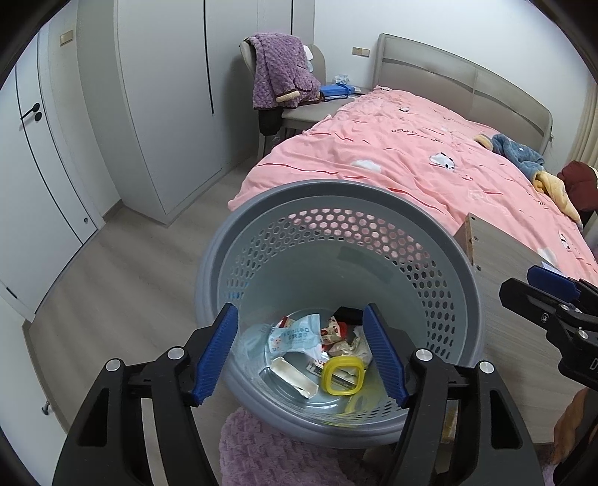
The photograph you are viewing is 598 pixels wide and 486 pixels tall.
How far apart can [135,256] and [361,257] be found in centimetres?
117.7

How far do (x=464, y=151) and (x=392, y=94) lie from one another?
1.026 metres

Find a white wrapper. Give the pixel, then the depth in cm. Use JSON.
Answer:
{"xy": [293, 376], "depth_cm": 32.0}

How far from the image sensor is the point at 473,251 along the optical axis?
23.5 cm

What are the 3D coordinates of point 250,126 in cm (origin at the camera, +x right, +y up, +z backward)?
(-35.3, 91.7, -143.8)

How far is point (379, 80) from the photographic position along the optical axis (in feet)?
5.077

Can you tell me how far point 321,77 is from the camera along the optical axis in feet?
4.753

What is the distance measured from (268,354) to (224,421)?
1.598 ft

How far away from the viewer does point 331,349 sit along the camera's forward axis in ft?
1.192

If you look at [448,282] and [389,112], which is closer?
[448,282]

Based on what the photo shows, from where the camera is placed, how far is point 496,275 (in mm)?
211

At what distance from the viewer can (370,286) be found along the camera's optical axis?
0.345 meters

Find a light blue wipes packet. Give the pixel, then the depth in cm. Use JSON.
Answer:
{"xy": [295, 337], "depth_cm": 34.2}

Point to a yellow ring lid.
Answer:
(342, 376)

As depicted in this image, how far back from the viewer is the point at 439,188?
18.52 inches

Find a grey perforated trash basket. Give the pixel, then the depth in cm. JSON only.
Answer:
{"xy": [441, 239], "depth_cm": 22.2}

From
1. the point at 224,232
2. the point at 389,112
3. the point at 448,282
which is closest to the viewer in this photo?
the point at 224,232

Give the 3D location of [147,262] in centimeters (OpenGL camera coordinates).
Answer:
(-76.8, -3.7, -97.7)

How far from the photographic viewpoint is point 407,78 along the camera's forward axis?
4.605 ft

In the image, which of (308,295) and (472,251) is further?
(308,295)

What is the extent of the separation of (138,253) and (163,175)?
43.3cm

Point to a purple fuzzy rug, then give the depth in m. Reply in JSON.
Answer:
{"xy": [262, 449], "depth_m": 0.238}
